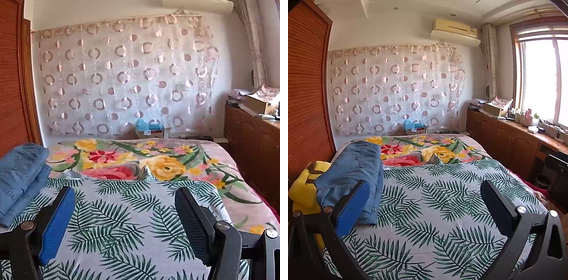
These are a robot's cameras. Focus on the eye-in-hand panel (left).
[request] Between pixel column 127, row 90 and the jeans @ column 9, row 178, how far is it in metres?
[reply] 1.86
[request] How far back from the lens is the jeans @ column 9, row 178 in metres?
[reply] 0.39
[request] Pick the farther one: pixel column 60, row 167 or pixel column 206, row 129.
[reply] pixel column 206, row 129
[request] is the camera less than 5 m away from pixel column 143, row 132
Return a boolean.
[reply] true
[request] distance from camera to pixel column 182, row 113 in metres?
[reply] 2.16
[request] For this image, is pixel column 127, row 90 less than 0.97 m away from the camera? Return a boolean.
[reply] false
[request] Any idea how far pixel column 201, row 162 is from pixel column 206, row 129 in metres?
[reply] 1.15
